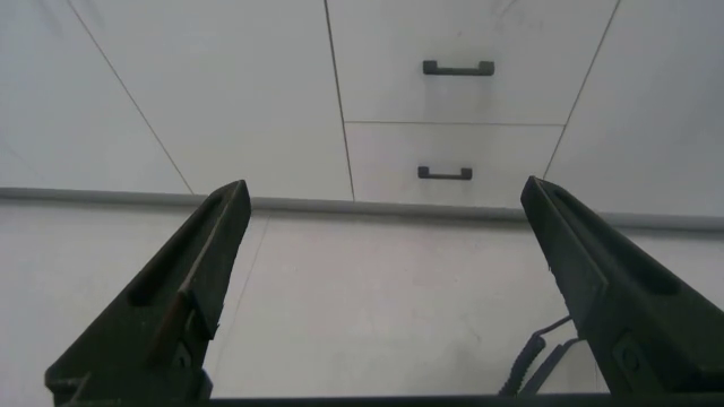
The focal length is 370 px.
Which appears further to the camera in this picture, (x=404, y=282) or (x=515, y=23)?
(x=404, y=282)

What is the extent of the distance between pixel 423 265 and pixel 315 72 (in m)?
0.465

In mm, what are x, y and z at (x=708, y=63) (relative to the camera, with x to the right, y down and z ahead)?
(485, -204, 514)

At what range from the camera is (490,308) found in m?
0.760

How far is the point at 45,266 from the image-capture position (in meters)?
0.877

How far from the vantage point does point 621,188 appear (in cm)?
71.3

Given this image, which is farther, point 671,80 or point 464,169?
point 464,169

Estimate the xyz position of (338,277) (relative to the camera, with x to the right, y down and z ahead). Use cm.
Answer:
(-5.1, 14.9, 81.9)

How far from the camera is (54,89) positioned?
0.675 m

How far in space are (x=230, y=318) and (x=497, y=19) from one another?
71.6cm

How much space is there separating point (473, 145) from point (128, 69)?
23.95 inches

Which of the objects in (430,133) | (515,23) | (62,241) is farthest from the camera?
(62,241)

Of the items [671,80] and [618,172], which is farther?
[618,172]

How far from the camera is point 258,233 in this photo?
2.954 ft

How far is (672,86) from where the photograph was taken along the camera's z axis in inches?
21.46

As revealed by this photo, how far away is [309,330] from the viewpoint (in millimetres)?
745

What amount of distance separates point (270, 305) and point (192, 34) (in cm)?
52.2

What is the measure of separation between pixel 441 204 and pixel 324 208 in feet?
0.951

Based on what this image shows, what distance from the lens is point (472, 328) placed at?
736 mm

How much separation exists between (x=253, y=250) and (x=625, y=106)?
2.523ft

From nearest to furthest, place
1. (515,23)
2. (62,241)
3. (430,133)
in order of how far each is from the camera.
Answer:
(515,23) → (430,133) → (62,241)

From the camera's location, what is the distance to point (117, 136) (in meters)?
0.751

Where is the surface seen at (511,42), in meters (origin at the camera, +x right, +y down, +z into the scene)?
(0.209, -0.234, 0.519)
